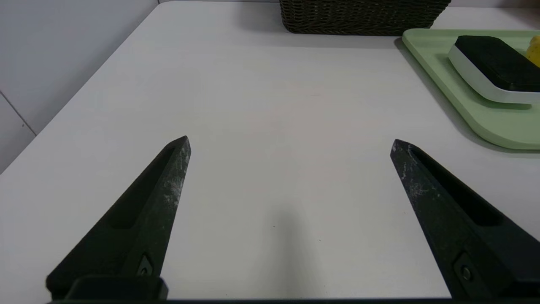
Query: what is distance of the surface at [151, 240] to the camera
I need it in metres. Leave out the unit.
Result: 0.077
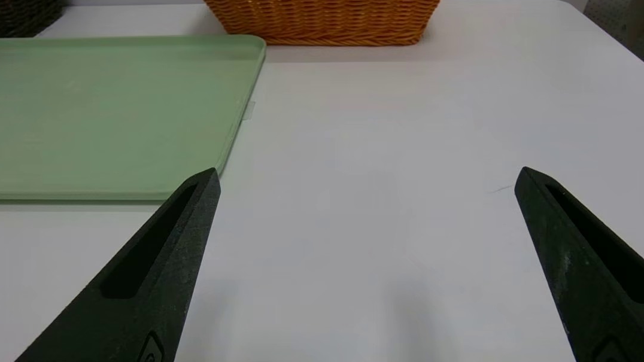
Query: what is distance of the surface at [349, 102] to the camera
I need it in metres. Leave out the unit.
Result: 0.357
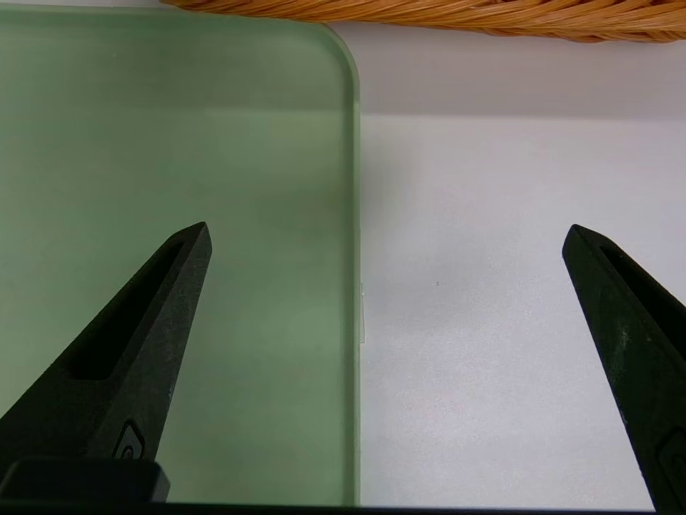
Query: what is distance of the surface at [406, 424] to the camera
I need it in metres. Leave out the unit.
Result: 0.240
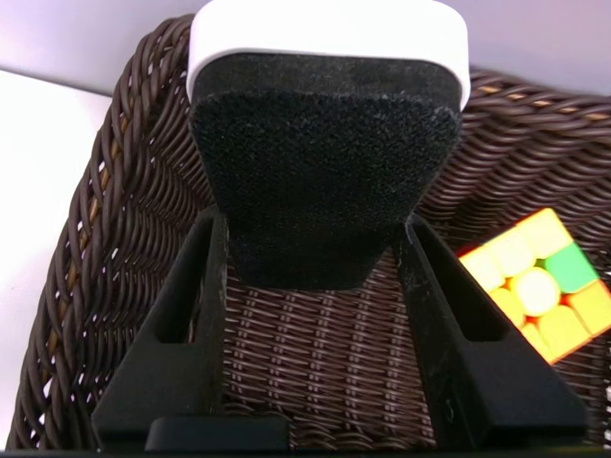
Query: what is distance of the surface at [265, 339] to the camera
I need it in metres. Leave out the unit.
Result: 0.226
